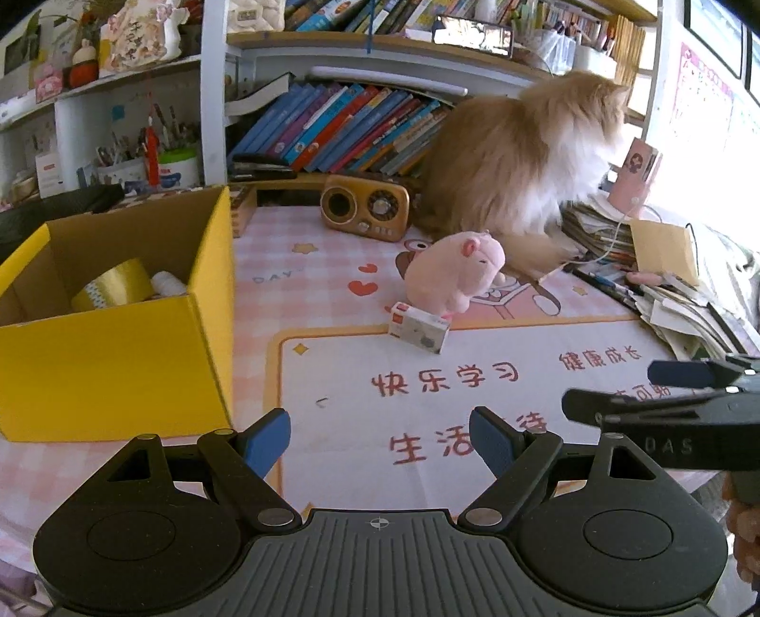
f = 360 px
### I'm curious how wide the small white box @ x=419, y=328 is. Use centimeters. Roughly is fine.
3cm

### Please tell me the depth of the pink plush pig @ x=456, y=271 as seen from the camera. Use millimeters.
315mm

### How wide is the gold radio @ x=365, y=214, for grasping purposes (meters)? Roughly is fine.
0.08m

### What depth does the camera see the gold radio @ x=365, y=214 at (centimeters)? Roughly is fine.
49cm

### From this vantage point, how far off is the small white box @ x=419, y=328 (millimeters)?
314mm

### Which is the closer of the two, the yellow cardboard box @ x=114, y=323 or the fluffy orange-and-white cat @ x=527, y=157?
The yellow cardboard box

